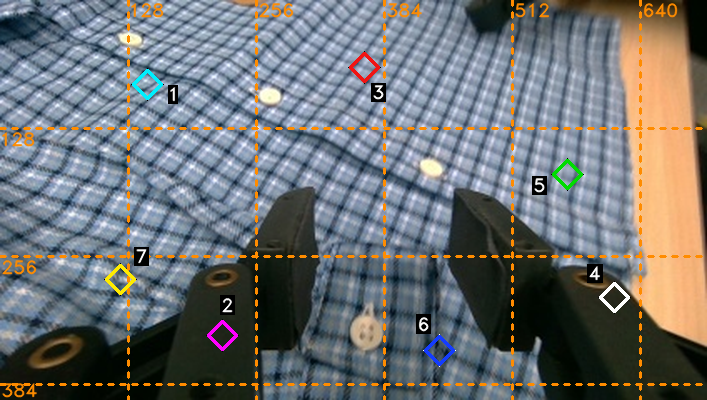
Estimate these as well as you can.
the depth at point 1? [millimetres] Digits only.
170
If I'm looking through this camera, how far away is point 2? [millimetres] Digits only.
56
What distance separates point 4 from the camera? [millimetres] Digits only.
62
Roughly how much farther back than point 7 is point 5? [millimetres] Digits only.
42
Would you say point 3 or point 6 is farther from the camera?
point 3
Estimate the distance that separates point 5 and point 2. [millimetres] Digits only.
162
